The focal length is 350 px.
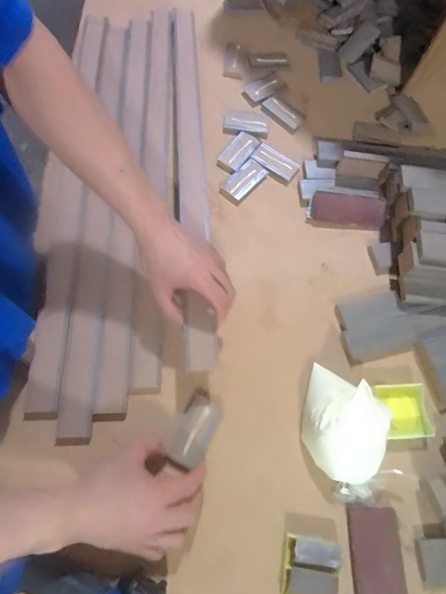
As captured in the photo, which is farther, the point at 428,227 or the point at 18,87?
the point at 428,227

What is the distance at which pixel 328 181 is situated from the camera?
0.57 metres

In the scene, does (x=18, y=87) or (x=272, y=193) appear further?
(x=272, y=193)

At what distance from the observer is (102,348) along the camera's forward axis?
45.3cm

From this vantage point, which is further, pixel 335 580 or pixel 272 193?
pixel 272 193

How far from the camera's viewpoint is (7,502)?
0.32m

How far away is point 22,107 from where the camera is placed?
0.35 metres

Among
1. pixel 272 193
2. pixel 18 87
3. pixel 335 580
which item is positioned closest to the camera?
pixel 18 87

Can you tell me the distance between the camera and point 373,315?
0.50 meters

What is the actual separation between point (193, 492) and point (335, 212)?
0.45 m

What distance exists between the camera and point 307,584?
38.3 centimetres

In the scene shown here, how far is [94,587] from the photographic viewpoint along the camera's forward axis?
35.7 centimetres

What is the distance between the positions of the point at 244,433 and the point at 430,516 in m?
0.24

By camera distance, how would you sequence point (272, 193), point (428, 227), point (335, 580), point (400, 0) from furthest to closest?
point (400, 0) > point (272, 193) > point (428, 227) > point (335, 580)

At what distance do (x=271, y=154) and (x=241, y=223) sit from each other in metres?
0.14

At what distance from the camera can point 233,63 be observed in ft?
2.17

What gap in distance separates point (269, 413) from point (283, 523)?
12.3cm

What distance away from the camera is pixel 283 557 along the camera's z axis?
39.5cm

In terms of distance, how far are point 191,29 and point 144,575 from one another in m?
0.86

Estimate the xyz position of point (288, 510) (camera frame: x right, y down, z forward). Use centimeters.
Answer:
(7.7, 25.2, 41.1)

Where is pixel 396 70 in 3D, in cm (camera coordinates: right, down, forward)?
(32.4, -42.5, 64.9)

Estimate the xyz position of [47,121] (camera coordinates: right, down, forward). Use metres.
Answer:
(-0.180, -0.180, 0.358)

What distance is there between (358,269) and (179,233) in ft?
0.95
